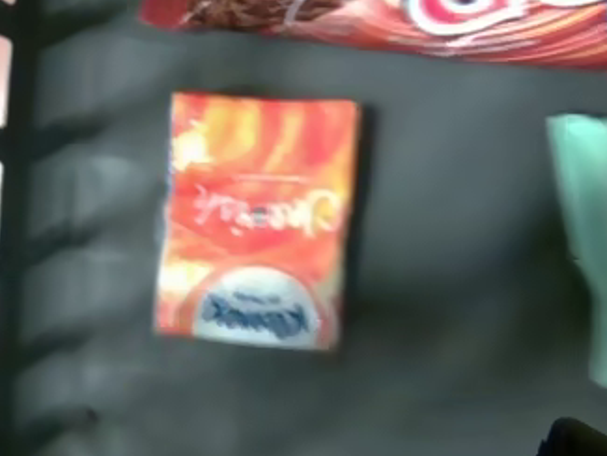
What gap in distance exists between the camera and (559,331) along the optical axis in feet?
0.69

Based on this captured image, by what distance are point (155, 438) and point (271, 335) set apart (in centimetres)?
6.8

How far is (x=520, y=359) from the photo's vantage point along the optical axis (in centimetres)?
21.2

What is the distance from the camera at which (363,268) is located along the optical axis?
0.672 ft

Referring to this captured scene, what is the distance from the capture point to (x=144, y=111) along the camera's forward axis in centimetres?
19.3

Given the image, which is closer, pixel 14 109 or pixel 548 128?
pixel 14 109

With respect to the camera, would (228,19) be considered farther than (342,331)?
No

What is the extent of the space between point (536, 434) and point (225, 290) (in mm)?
123

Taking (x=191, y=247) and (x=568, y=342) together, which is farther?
(x=568, y=342)

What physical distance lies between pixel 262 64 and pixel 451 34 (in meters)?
0.06

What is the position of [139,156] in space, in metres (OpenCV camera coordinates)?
(-0.054, -0.023, 0.194)

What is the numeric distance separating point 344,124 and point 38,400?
0.448ft

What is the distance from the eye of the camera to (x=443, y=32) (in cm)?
18.2

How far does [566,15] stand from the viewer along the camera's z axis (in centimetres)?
18.2

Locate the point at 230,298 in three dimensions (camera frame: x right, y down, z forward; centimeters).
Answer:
(-2.1, 2.0, 17.1)

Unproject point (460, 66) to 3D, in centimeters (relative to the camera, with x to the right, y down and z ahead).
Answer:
(4.9, -5.1, 19.7)

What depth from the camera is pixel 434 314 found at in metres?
0.21

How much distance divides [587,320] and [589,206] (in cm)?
4.2

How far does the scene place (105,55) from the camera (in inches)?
7.44

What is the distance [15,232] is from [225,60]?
0.09m

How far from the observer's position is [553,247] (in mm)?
208
